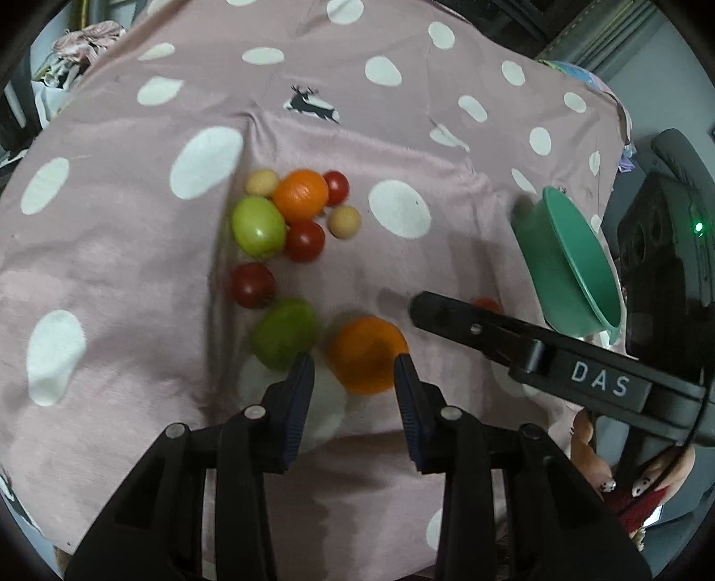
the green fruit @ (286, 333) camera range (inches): 5
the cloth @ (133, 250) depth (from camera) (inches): 6
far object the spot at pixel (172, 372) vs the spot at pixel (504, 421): spot at pixel (504, 421)
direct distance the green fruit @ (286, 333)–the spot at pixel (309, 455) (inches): 3
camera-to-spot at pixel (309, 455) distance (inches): 5
